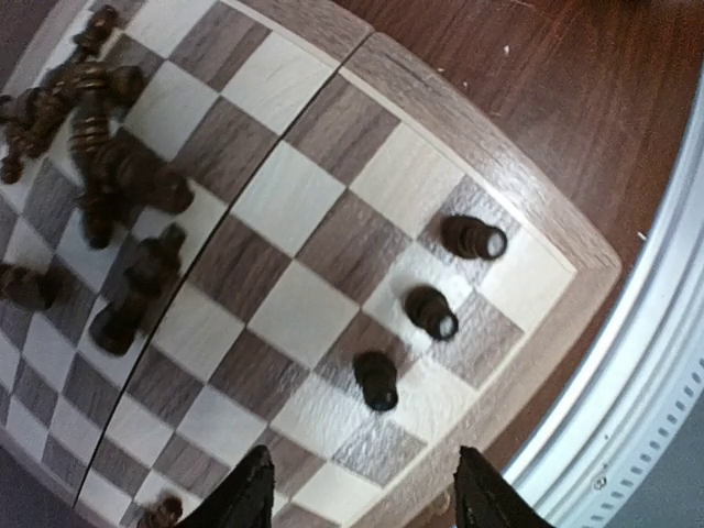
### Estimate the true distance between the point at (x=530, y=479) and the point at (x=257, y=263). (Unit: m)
0.191 m

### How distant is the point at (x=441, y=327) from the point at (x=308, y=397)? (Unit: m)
0.061 m

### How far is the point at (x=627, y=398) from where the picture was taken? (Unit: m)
0.175 m

